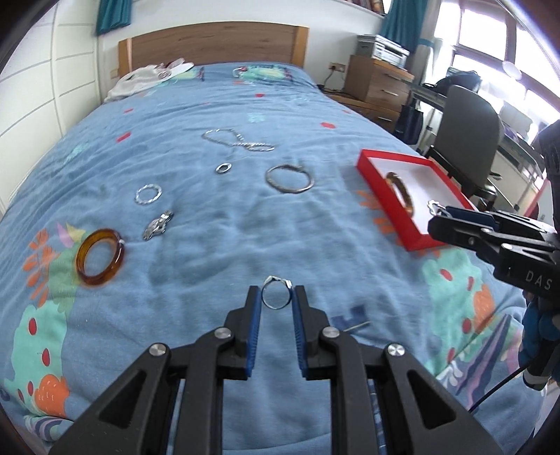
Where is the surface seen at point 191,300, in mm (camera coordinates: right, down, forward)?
(-79, 60, 182)

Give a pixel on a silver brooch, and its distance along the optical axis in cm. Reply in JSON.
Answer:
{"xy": [158, 226], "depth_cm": 23.5}

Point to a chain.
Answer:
[238, 140]

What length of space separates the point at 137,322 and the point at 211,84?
1138mm

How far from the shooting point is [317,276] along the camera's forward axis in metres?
0.208

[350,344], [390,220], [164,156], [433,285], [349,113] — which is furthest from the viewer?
[349,113]

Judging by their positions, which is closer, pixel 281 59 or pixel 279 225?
pixel 279 225

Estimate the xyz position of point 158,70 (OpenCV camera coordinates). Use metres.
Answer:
(-0.754, -1.046, 0.897)

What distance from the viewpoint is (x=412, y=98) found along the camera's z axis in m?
1.347

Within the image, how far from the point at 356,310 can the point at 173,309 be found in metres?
0.174

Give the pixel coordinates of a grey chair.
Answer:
[469,130]

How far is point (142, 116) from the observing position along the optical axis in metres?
0.497

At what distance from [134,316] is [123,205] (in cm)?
16.6

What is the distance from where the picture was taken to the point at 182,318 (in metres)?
0.169

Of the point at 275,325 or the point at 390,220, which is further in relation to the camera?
the point at 390,220

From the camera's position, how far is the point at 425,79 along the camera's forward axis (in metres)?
1.200

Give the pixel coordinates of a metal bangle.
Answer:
[289, 179]

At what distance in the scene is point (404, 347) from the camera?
16.5 centimetres

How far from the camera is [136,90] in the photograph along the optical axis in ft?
2.805

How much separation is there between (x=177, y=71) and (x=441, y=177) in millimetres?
1466

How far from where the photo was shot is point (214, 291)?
189 millimetres

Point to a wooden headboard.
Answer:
(214, 44)

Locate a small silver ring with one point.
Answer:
(277,294)
